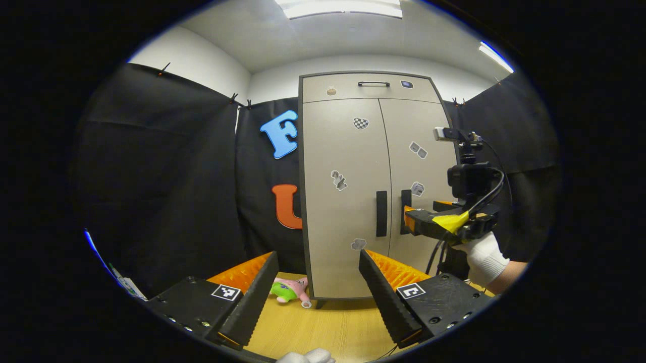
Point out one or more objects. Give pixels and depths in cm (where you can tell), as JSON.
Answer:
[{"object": "wooden floor", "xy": [323, 327]}, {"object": "plush toy", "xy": [291, 291], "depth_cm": 57.6}]

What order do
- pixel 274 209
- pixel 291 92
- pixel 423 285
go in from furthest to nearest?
pixel 291 92 > pixel 274 209 > pixel 423 285

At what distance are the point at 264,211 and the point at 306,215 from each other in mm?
572

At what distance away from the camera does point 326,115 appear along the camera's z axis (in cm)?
44.2

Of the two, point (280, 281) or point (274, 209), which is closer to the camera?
point (280, 281)

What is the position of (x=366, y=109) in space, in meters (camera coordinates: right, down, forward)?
(0.134, -0.256, 0.430)

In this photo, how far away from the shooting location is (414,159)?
415 mm

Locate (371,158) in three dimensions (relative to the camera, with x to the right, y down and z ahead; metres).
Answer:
(0.137, -0.078, 0.426)

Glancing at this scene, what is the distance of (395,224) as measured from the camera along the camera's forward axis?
42.1 centimetres

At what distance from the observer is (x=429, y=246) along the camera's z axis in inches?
16.26

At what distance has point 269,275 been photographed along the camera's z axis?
0.108 metres

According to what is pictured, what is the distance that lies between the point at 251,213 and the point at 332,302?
0.731 m

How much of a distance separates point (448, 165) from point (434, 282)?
491mm

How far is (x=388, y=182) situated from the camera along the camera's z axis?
42.1 centimetres

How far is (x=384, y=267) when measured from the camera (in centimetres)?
10.5

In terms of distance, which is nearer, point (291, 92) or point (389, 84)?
point (389, 84)

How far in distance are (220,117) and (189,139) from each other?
282 millimetres

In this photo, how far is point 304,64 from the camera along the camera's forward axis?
1.290 meters
